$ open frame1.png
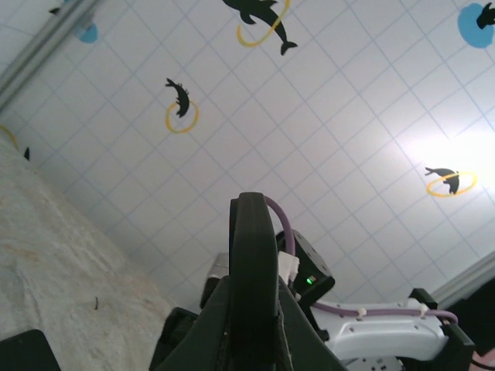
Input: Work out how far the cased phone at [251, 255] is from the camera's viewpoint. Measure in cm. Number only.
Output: 7.4
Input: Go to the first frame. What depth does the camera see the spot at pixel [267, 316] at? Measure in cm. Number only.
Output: 7.3
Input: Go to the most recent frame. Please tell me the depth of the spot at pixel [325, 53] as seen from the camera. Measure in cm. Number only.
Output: 63.6
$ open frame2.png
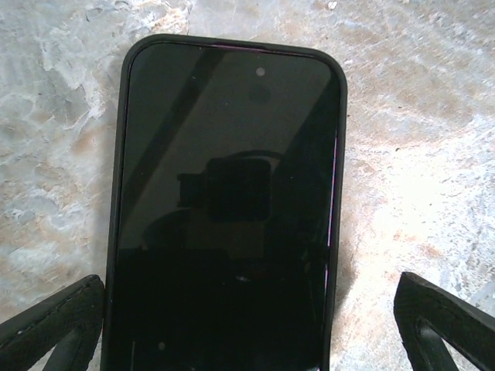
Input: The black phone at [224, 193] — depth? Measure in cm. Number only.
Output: 9.8
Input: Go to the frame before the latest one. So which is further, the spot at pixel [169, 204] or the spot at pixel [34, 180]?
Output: spot at pixel [169, 204]
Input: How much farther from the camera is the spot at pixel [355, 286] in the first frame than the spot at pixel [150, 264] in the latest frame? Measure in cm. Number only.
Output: 67.4
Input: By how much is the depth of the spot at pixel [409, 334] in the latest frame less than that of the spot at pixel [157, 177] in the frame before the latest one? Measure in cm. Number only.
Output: 61.5
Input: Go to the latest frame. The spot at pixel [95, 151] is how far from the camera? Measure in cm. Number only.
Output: 10.4
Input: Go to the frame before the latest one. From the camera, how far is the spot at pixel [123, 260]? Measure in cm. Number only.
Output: 65.1
